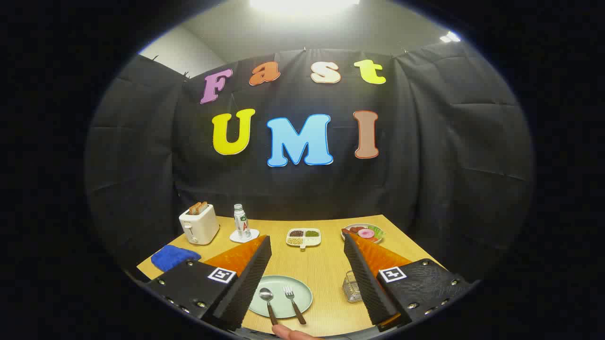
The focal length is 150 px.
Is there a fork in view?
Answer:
Yes, there is.
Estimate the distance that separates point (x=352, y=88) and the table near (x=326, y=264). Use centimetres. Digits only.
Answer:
110.4
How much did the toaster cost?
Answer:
The photo can't show what the toaster cost.
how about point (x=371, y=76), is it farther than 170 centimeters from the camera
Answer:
no
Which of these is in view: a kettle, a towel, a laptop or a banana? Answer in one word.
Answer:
Towel
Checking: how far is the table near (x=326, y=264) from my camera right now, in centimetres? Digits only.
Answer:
48.1
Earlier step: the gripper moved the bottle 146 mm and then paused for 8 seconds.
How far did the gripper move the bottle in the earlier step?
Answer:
146 mm
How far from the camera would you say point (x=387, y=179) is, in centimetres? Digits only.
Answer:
86.9
